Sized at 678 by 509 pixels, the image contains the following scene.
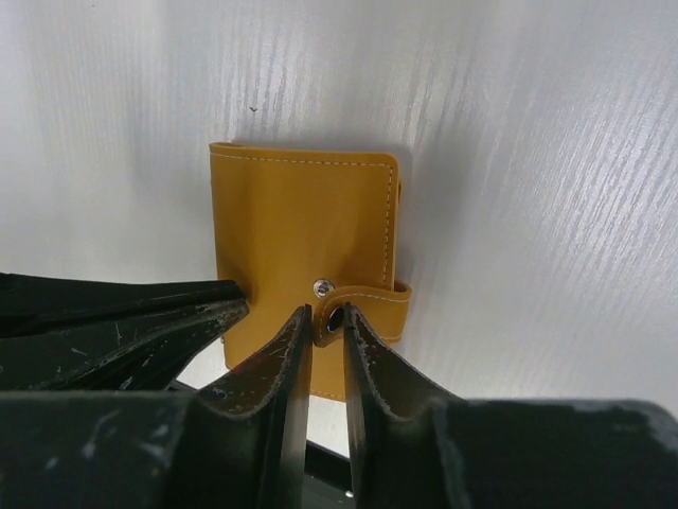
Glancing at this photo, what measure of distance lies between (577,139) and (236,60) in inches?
4.77

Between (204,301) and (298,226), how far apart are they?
0.147 feet

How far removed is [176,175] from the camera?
0.18 m

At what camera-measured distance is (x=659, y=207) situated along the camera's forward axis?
12.4 cm

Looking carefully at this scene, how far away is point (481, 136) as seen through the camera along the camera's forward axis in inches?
5.29

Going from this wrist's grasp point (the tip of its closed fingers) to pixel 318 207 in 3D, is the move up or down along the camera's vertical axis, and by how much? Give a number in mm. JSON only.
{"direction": "up", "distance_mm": 38}

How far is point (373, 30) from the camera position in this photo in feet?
0.44

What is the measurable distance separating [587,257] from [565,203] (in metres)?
0.02

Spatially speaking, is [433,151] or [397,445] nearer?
[397,445]

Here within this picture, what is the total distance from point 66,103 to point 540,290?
220 millimetres

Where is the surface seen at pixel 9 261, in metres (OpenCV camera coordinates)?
(-0.203, 0.002, 0.252)

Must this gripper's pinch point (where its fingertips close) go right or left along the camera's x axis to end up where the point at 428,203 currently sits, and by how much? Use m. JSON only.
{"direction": "right", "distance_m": 0.036}

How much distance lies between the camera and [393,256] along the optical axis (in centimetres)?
14.6

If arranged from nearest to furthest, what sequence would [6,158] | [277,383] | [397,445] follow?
1. [397,445]
2. [277,383]
3. [6,158]

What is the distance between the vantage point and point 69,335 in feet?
0.38

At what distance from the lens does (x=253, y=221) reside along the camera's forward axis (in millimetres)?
158

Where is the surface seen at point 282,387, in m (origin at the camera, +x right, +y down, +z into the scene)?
(-0.011, 0.024, 0.078)

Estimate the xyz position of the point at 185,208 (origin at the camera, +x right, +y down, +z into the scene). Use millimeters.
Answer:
(-70, -23, 189)

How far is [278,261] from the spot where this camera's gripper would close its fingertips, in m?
0.03

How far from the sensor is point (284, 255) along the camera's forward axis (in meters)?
0.16

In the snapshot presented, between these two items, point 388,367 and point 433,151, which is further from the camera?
point 433,151

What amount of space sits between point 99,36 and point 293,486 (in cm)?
18.9

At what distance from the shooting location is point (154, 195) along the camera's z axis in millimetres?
193

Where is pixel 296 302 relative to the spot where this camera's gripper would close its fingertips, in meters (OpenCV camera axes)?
(-0.013, -0.002, 0.018)

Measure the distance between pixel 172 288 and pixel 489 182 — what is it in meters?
0.12

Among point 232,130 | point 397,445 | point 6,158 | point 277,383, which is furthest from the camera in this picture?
point 6,158

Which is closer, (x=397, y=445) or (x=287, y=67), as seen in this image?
(x=397, y=445)
